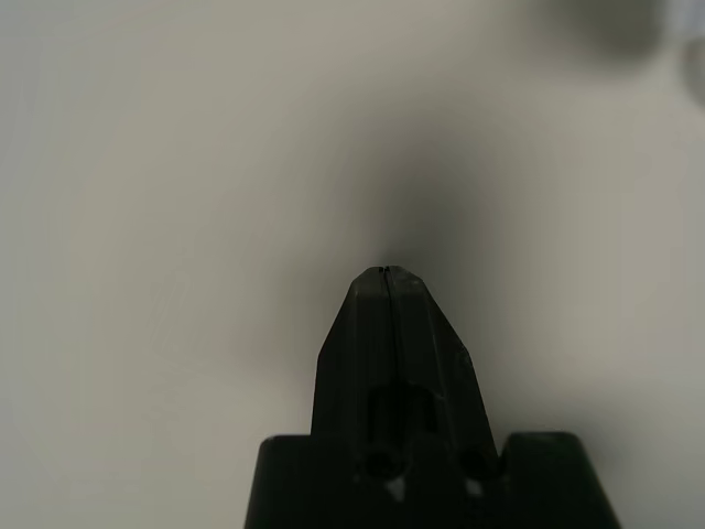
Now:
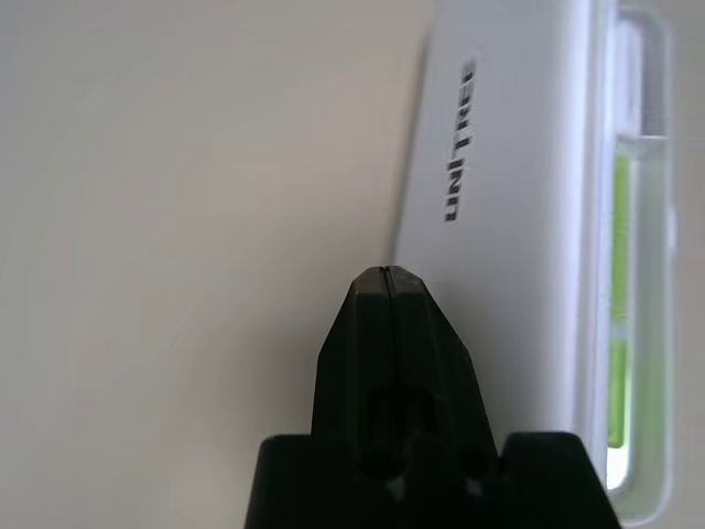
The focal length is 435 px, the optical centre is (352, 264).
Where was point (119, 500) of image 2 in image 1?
[319, 97]
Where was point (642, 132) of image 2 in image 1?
out of view
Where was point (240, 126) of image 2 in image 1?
out of view
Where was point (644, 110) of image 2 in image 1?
out of view
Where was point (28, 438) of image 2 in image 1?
[216, 21]
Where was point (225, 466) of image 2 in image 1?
[461, 68]
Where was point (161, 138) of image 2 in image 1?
out of view
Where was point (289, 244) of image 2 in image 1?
out of view
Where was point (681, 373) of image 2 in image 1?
out of view
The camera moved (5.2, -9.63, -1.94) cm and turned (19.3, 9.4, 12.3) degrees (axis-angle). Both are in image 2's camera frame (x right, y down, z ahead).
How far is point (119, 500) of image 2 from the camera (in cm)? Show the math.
Match in image 1: (319, 97)
Lens distortion: small
With the camera's turn undone = (319, 97) rotated by (-19.3, -9.4, -12.3) degrees = (231, 266)
Parallax in y = 266 - 500 = -234 px
Pixels from centre = 266 - 264 = 2 px
Depth = (focal length · move down - pixels from centre · move ahead) / parallax = (435 · (-9.63) - 2 · (-1.94)) / (-234) = (-4189.05 - (-3.88)) / (-234) = -4185.17 / (-234) = 17.9 cm
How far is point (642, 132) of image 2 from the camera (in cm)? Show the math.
Match in image 1: out of view, so can't triangulate
Estimated depth ≈ 17.6 cm
